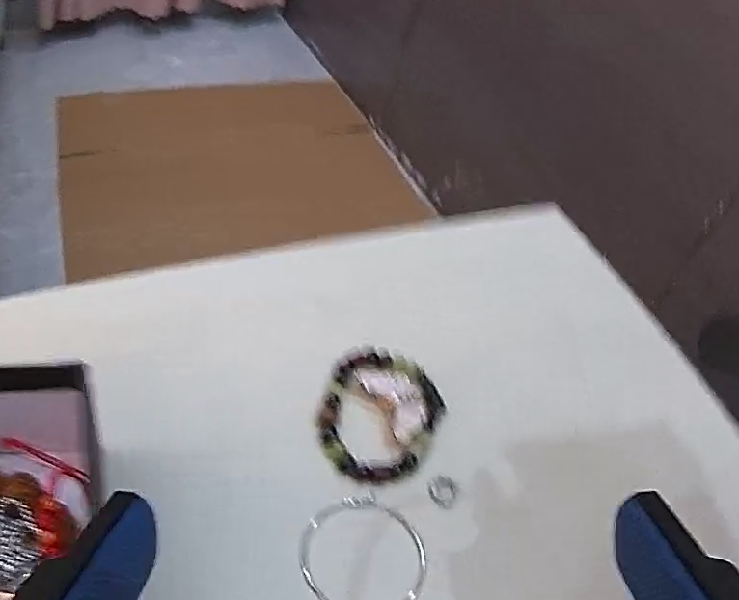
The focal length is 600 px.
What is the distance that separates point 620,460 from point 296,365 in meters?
0.175

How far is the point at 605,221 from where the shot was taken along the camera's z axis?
802 millimetres

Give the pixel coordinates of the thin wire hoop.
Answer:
(363, 560)

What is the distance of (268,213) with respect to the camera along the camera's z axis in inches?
41.01

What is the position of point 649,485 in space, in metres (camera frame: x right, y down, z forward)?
(0.148, 0.097, 0.278)

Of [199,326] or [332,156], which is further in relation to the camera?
[332,156]

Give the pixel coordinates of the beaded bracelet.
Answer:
(382, 422)

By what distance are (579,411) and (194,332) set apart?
204 millimetres

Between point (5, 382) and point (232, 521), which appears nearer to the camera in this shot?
point (5, 382)

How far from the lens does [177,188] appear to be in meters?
1.035

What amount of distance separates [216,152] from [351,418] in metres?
0.976

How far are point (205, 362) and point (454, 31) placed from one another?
0.950 metres

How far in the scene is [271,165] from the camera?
1143 millimetres

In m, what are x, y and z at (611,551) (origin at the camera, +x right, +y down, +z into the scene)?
(0.115, 0.118, 0.247)

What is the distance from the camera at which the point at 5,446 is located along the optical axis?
0.198m

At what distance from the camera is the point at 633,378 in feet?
1.077

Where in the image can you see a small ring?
(444, 488)

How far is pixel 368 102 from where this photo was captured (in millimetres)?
1325

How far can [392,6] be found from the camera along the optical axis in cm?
117.5

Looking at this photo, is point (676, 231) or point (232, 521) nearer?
point (232, 521)
